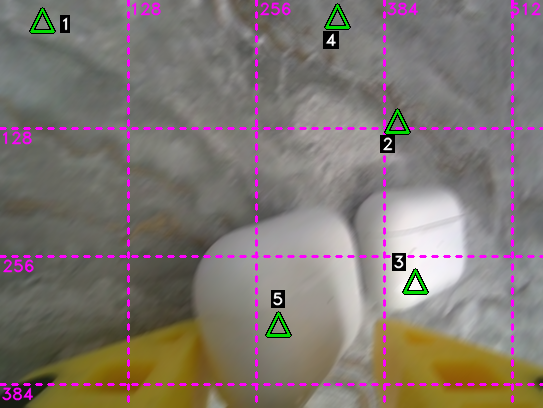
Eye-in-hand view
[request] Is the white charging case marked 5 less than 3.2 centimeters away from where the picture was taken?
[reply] no
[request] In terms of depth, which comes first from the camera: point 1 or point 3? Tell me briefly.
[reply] In the depth comparison of point 1 and point 3, the closer one is point 1.
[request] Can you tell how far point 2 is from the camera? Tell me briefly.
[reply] From the viewpoint of this photo, point 2 is 16.7 centimeters away.
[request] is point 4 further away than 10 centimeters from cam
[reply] yes
